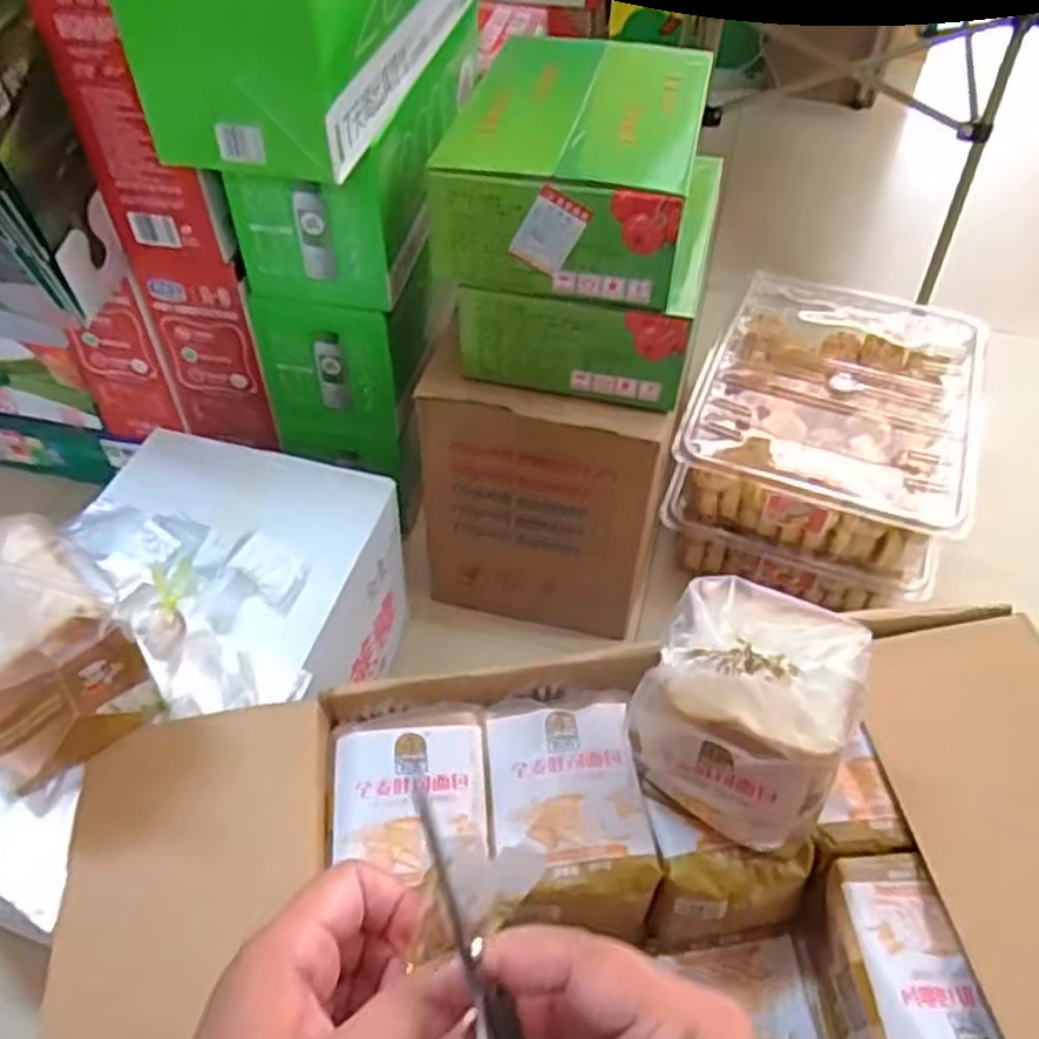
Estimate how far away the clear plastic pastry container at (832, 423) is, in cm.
105.6
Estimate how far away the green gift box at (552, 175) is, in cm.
80.1
